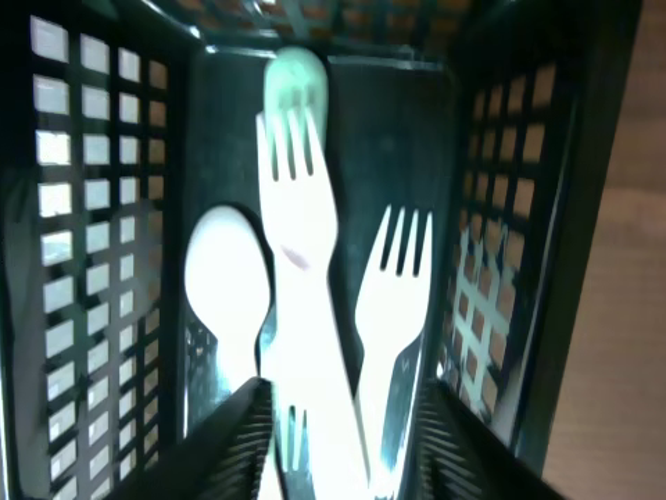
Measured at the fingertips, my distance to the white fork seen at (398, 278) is 8.3 centimetres.
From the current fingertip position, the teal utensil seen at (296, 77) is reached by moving 1.7 centimetres to the left, 6.0 centimetres up and 9.2 centimetres forward.
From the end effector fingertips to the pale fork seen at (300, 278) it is 7.4 centimetres.
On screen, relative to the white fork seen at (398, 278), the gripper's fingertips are lower.
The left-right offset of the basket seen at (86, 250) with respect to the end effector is 7.1 centimetres to the left.
